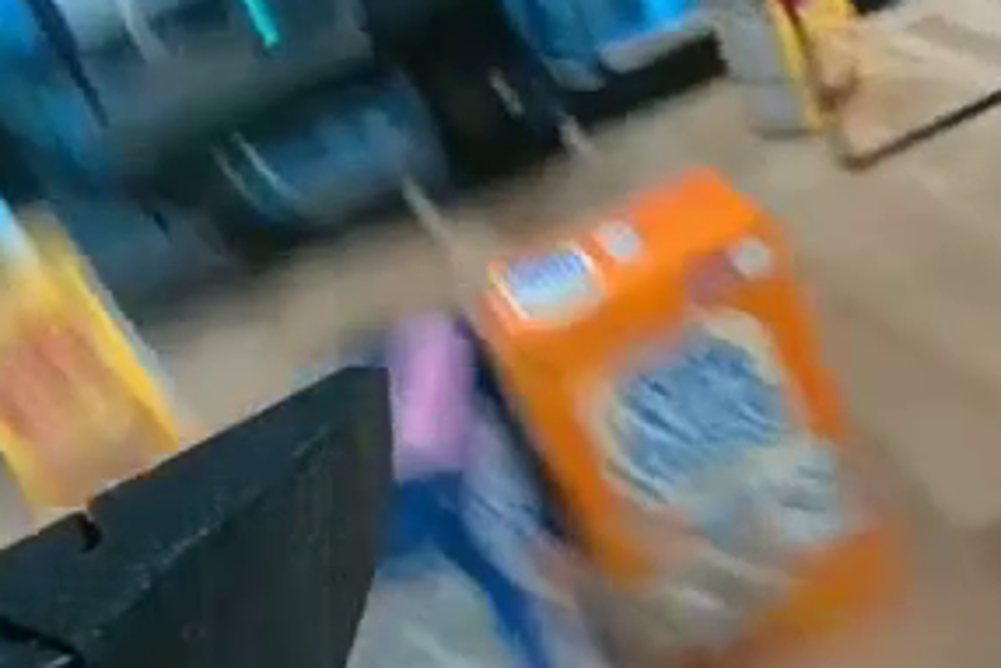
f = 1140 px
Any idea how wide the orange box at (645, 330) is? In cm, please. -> 7.3
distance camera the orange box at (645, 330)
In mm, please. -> 275
